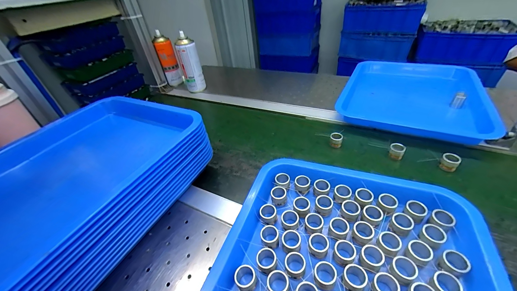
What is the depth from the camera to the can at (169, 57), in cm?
77.9
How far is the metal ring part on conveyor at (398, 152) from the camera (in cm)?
41.8
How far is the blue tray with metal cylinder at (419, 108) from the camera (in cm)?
57.2
